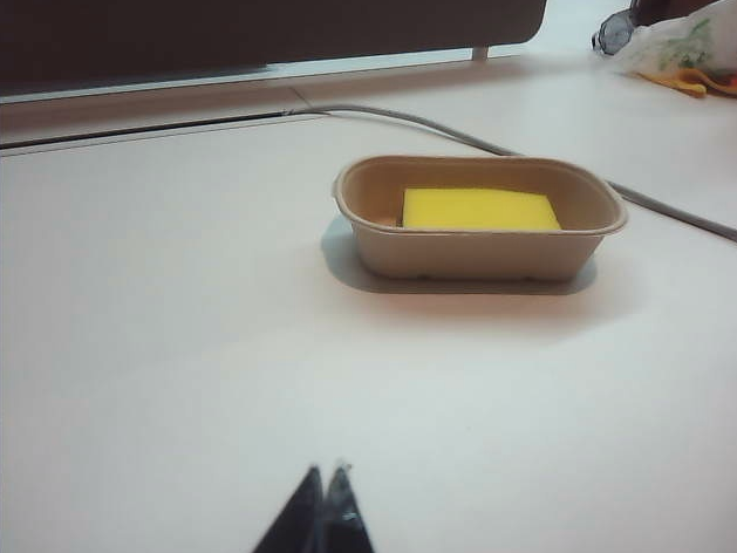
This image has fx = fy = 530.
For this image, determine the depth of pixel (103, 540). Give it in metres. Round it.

0.21

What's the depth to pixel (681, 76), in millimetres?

713

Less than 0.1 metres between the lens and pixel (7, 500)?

Nope.

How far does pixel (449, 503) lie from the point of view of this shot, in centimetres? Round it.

22

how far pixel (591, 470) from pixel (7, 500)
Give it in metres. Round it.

0.25

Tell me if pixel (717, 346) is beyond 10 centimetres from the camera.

Yep.

